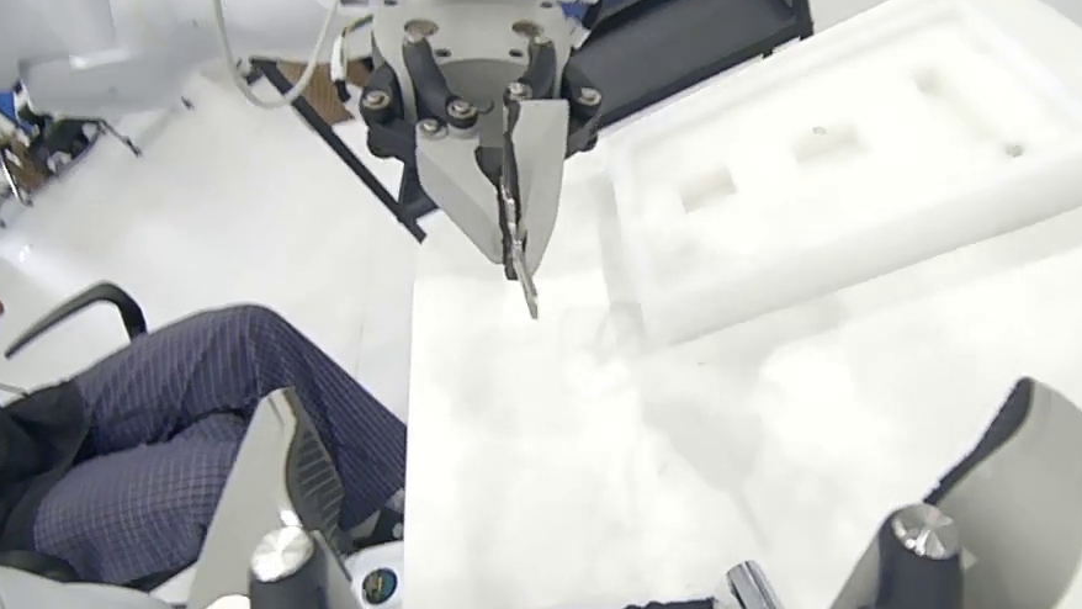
**From this photo, how wide is the white foam tray (cm)? No need to be exact.**
about 30 cm

